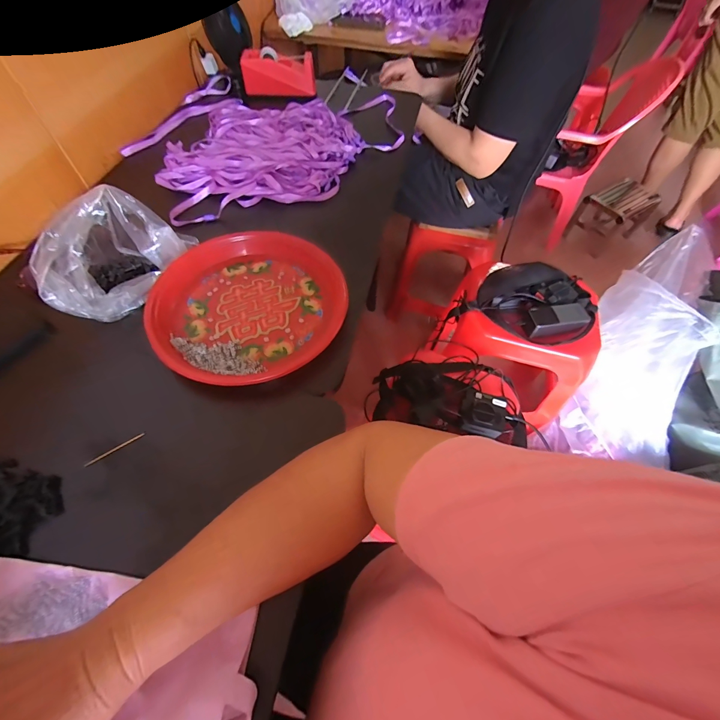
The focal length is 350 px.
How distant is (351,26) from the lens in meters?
1.075

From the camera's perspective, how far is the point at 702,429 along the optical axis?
0.904m

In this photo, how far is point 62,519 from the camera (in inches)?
12.81

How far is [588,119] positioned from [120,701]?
213.4 cm

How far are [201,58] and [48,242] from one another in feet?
2.326

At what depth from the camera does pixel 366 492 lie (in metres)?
0.278

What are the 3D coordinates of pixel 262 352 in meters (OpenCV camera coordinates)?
(-0.118, -0.009, 0.420)

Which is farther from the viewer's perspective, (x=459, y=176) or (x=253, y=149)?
(x=459, y=176)

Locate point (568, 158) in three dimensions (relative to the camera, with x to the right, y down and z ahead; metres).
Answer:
(0.883, -0.852, 1.476)

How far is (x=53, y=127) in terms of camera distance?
1.747 ft

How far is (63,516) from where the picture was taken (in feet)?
1.073

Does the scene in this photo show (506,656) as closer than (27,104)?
Yes

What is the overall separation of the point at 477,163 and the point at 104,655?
960 millimetres

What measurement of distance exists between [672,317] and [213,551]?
1.102m

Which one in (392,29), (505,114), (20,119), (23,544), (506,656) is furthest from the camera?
(392,29)

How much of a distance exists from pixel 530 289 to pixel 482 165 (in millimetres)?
309

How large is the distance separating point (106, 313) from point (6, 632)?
0.310m

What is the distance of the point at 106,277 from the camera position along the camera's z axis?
452 mm

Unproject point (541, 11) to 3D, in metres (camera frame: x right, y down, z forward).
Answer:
(0.343, -0.658, 0.659)

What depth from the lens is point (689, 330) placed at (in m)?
0.848

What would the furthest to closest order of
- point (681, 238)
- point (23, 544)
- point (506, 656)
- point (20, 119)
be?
point (681, 238), point (20, 119), point (23, 544), point (506, 656)

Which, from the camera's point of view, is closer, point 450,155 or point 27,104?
point 27,104

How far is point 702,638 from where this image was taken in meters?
0.099
